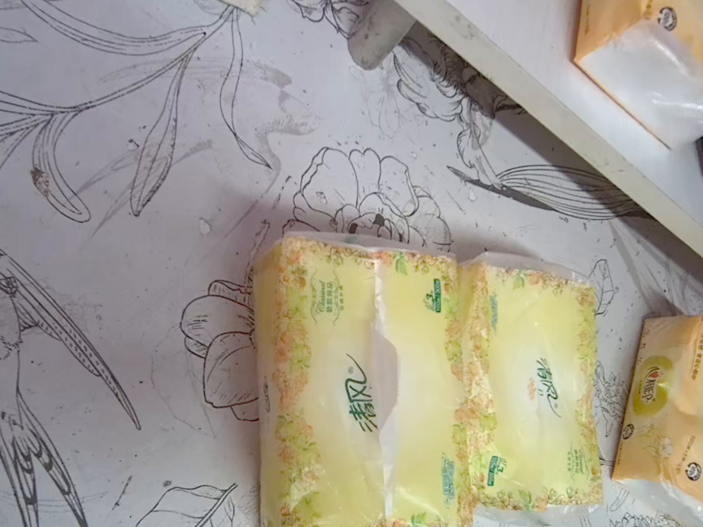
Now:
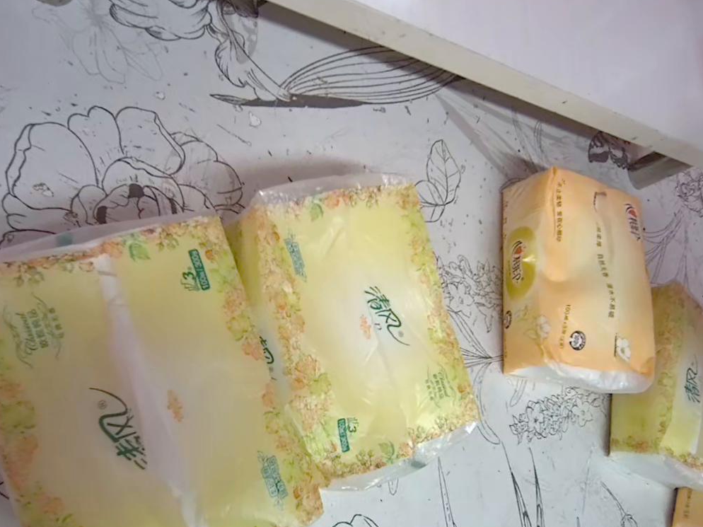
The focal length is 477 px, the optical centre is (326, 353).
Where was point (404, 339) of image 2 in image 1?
[557, 411]
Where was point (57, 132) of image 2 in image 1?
[341, 159]
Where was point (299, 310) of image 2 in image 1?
[487, 355]
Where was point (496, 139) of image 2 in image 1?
[649, 274]
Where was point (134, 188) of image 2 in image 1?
[379, 217]
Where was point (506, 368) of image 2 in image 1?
[614, 474]
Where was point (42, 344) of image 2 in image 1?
[327, 309]
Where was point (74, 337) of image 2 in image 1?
[349, 312]
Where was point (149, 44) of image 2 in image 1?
[416, 115]
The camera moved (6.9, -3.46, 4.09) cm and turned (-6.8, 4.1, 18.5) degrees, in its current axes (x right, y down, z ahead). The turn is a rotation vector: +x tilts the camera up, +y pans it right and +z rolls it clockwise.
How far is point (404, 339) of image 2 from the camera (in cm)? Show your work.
Same point in image 1: (557, 411)
Lens distortion: small
Corrected for the turn = (557, 411) rotated by (6.8, -4.1, -18.5) degrees = (514, 286)
Disparity in x = 514 - 404 = 110 px
Pixels from centre = 514 - 326 = 188 px
Depth = (focal length * move right - pixels from centre * move ahead) / disparity = (477 * 6.9 - 188 * 4.09) / 110 = (3291.3 - 768.92) / 110 = 2522.38 / 110 = 22.9 cm
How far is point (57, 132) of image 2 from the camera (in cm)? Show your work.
Same point in image 1: (341, 159)
Lens distortion: small, but non-square pixels can throw off triangulation
Depth by eye ~ 20.4 cm
